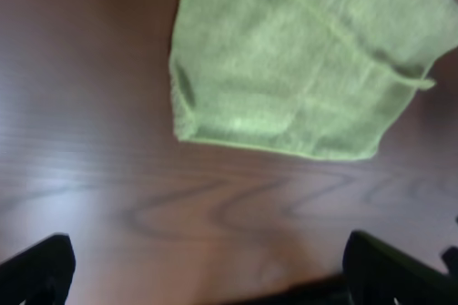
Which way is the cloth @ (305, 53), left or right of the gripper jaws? right
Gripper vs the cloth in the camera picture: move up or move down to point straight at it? up
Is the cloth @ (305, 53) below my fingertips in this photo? no
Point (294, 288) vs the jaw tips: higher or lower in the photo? lower
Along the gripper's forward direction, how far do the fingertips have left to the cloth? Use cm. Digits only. 20.2
